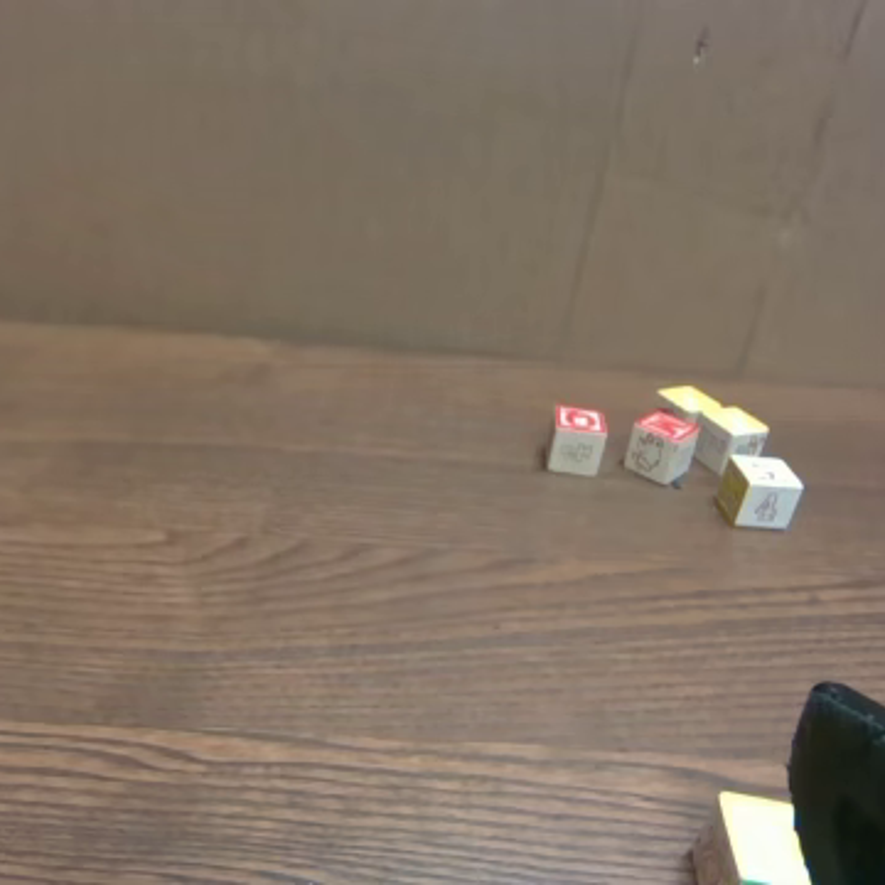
Input: How far left or right of the fingertips is the pale block at (662, 443)? Roughly is fine.
Output: Something like 0.18 meters to the right.
Input: Depth to the pale block at (662, 443), please. Roughly is fine.
Output: That's 0.47 meters.
